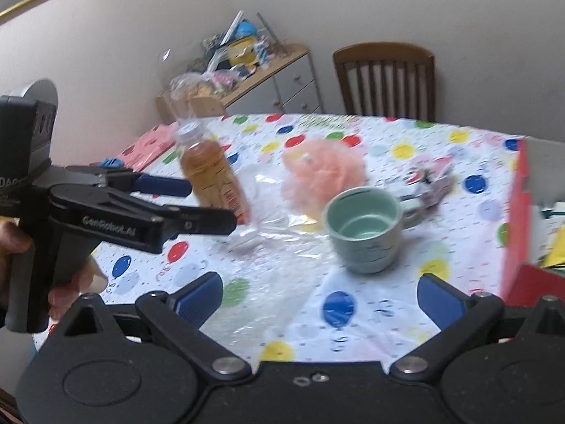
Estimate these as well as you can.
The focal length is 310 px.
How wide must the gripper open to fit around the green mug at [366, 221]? Approx. 9.8 cm.
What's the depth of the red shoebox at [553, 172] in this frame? Approx. 33.3 cm.
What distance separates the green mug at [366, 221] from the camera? Approx. 39.7 cm.
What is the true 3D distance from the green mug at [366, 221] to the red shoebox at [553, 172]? Approx. 27.2 cm.
